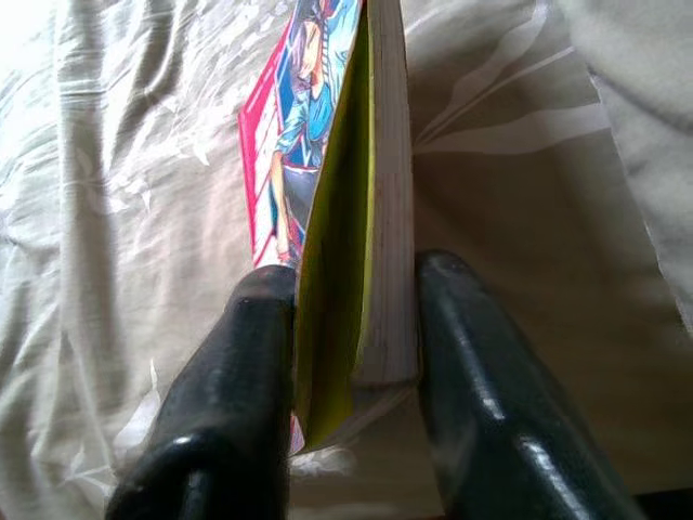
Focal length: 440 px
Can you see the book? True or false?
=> True.
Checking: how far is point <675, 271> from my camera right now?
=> 118 mm.
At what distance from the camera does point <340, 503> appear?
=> The camera is 223 mm from point <340, 503>.
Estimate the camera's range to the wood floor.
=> There isn't a wood floor in this view.
